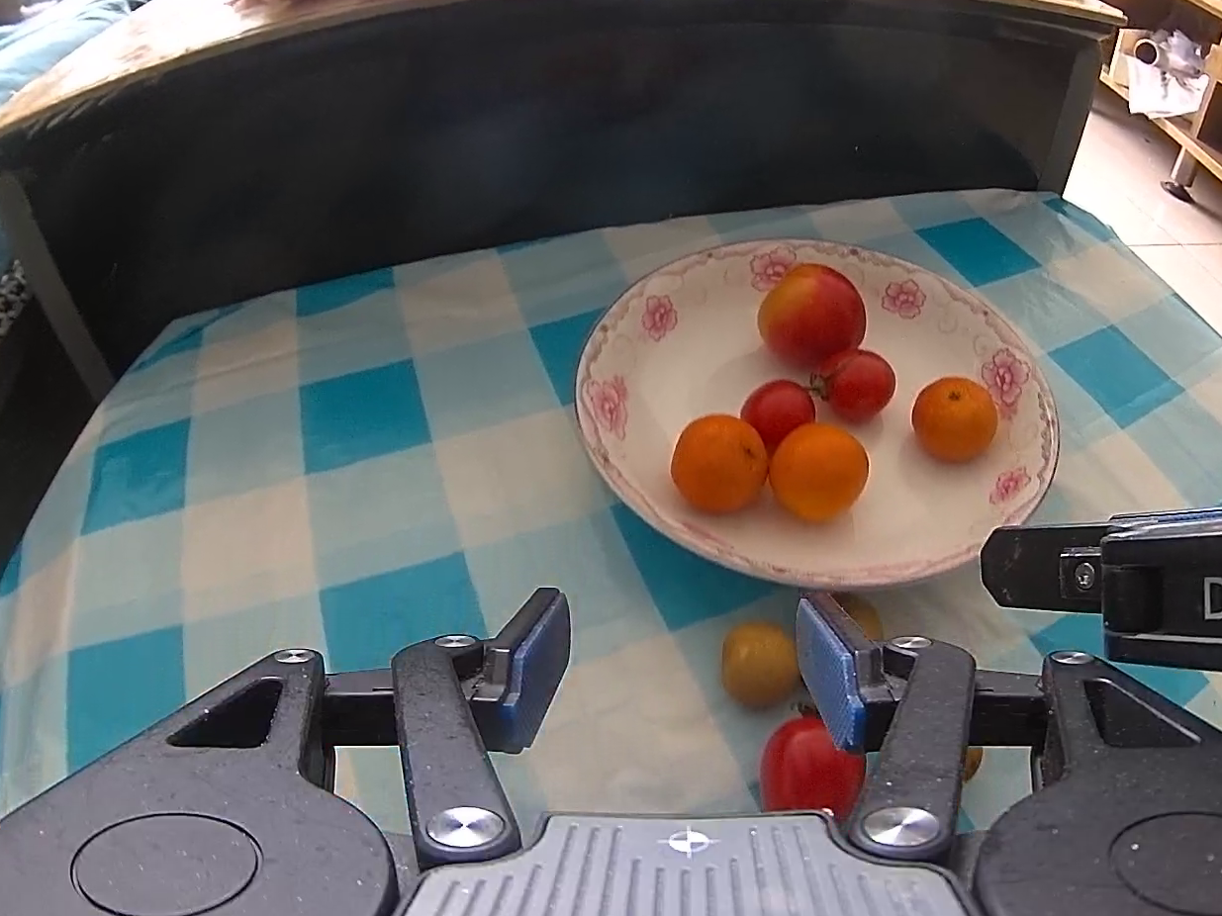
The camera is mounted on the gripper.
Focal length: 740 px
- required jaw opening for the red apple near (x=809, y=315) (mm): 44
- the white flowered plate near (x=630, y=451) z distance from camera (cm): 26
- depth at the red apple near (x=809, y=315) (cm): 29
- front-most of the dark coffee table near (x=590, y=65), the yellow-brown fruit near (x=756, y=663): yellow-brown fruit
